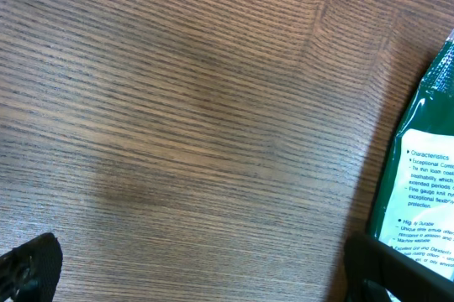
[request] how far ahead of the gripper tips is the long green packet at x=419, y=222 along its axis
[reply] About 40 mm
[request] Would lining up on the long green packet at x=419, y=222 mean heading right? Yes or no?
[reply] Yes
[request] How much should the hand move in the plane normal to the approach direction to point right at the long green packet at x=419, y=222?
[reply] Right 114 mm, down 23 mm
